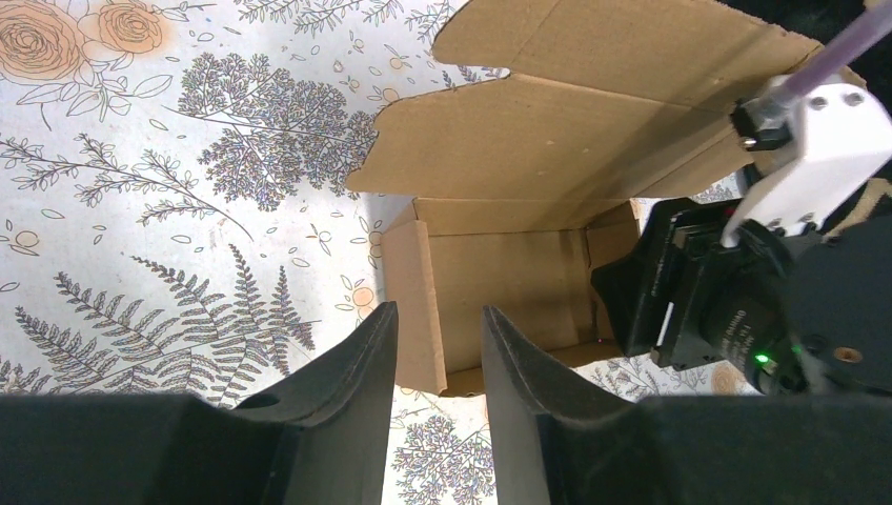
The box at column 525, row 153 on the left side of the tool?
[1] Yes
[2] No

2

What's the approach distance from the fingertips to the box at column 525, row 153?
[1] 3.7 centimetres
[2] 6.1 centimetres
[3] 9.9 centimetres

3

